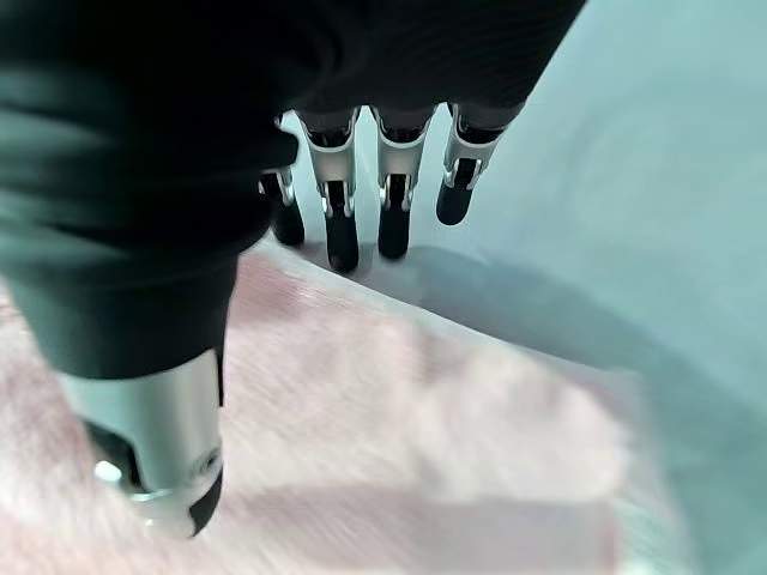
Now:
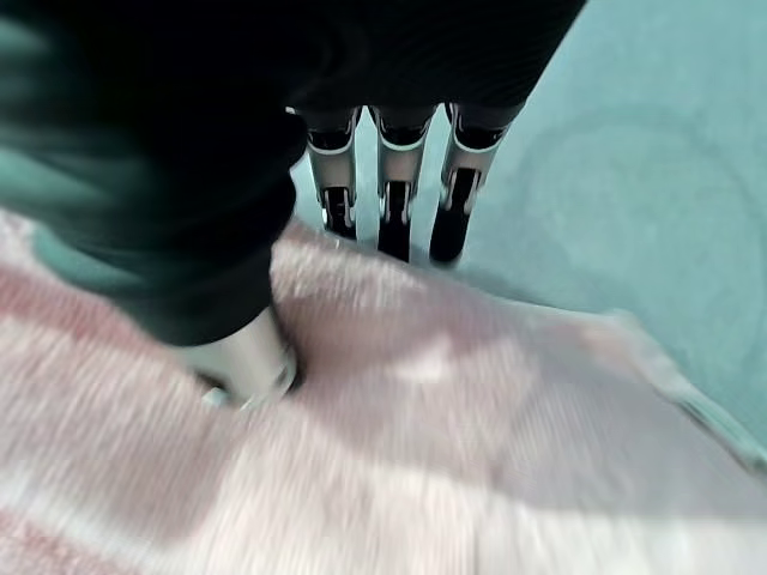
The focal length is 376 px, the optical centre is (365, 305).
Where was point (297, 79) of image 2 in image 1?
on the gripper
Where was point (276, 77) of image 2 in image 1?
on the gripper
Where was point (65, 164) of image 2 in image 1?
on the gripper
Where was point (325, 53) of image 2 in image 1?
on the gripper
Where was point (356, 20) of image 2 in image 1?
on the gripper
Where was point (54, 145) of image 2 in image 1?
on the gripper
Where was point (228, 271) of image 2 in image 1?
on the gripper
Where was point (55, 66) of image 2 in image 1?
on the gripper
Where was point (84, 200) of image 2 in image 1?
on the gripper
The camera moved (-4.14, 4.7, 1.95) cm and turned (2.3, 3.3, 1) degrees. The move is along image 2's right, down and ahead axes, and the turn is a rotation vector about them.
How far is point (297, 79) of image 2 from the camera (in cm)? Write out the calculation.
Same point in image 1: it moves with the camera, so can't triangulate
Estimated depth ≈ 5.7 cm
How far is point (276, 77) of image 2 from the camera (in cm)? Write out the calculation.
Same point in image 1: it moves with the camera, so can't triangulate
Estimated depth ≈ 5.5 cm
